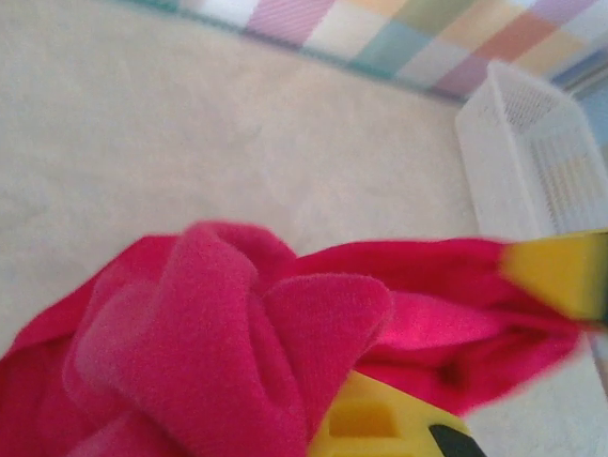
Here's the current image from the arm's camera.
Depth of point (x=291, y=69) minus depth of point (x=22, y=324)? Give it in centimeters. 23.9
Which of point (x=587, y=36) or point (x=268, y=201) is the shorter distance from the camera? point (x=268, y=201)
Compute the depth of point (x=570, y=257) in camera coordinates. Give it in centimeters. 17.2
Straight-line distance, point (x=570, y=257) to point (x=291, y=69)? Give it in centimeters. 44.4
